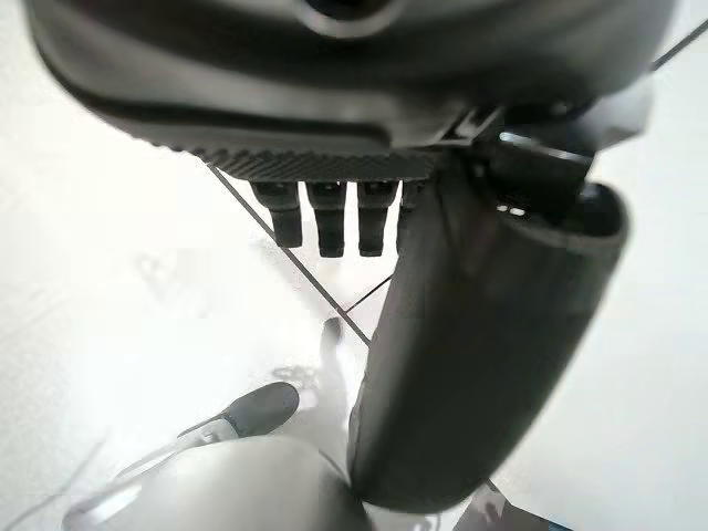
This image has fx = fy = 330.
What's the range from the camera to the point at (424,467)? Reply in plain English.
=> Its depth is about 0.078 m.
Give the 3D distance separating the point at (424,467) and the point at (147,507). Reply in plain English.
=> Approximately 0.126 m.
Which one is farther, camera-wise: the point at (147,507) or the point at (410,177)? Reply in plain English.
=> The point at (147,507) is more distant.
